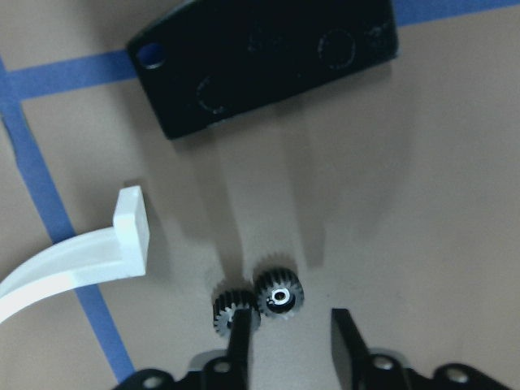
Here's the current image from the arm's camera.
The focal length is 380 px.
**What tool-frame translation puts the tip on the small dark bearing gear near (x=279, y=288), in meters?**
left: 0.005 m, then up: 0.015 m, then forward: 0.009 m

